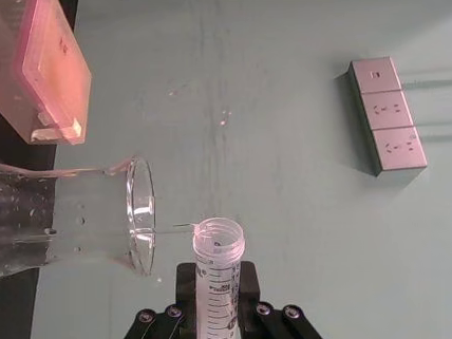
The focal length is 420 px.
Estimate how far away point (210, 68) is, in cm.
96.2
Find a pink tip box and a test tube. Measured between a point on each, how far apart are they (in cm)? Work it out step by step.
Pink tip box: at (27, 66), depth ≈ 30.5 cm
Test tube: at (218, 237), depth ≈ 14.7 cm
Difference in the image plane ≈ 15.7 cm
Depth difference = 30.5 − 14.7 = 15.8 cm
Straight-line distance = √(difference in the image plane² + depth difference²) = √(15.7² + 15.8²) = 22.3 cm
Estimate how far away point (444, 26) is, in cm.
97.7
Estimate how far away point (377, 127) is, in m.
0.83
